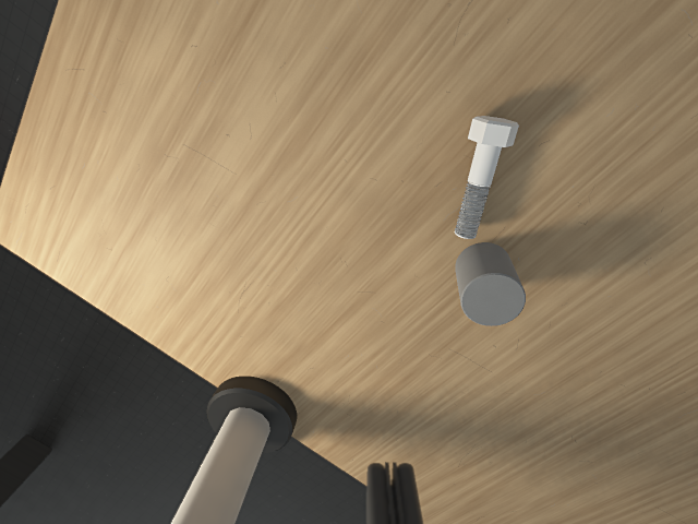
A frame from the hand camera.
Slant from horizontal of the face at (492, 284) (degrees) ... 0
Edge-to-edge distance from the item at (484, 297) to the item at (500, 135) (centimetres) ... 1.1
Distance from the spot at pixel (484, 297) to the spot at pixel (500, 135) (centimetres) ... 10.3
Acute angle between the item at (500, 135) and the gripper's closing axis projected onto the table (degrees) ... 84
